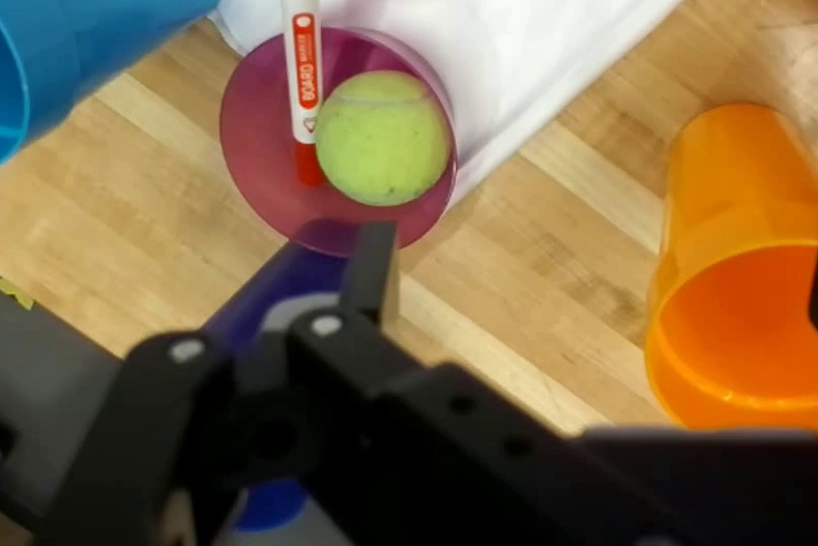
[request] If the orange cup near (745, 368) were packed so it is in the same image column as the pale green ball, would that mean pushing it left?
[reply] yes
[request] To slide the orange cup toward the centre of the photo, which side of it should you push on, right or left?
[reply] right
